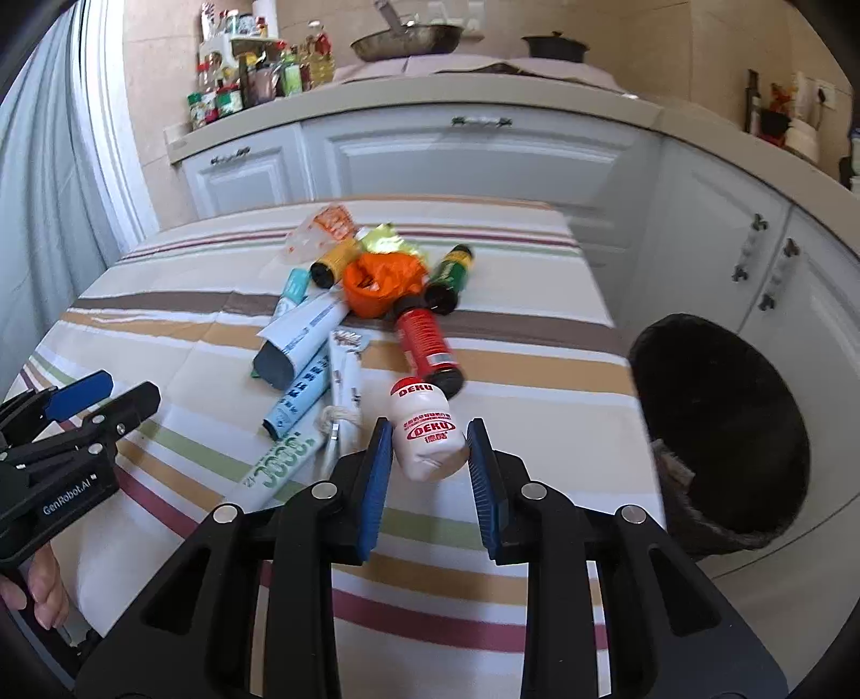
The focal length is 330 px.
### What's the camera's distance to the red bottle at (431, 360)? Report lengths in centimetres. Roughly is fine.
Close to 16 centimetres.

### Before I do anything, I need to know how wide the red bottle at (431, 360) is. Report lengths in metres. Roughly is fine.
About 0.02 metres across.

